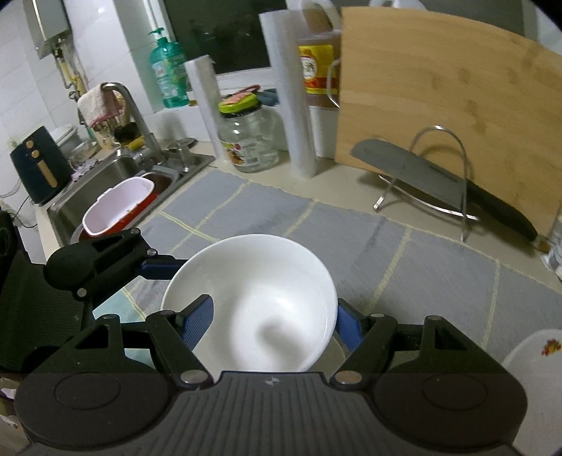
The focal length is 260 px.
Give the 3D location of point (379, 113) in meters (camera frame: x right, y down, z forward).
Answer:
(0.149, -0.173, 0.310)

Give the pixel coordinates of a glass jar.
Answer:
[251,137]

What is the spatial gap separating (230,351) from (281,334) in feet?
0.119

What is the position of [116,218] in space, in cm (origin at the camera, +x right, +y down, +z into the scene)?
(-42.7, -5.7, 63.4)

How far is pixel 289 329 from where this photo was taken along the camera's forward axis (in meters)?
0.167

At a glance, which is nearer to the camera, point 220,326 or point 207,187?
point 220,326

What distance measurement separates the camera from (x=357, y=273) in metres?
0.311

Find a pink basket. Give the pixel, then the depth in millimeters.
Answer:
[119, 205], 637 millimeters

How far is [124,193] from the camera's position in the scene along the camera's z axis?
0.638m

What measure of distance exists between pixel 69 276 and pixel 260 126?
416mm

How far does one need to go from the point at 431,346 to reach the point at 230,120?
0.481m

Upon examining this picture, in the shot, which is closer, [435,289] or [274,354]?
[274,354]

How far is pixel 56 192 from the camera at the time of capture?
2.648 feet

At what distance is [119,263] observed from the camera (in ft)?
0.537

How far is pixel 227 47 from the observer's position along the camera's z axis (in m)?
0.590

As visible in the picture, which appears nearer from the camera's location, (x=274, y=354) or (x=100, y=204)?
(x=274, y=354)

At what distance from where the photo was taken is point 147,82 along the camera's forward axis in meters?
0.681

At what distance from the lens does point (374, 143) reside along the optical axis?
327mm

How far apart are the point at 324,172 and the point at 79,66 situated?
1.345 metres

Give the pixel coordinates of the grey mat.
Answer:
(351,232)
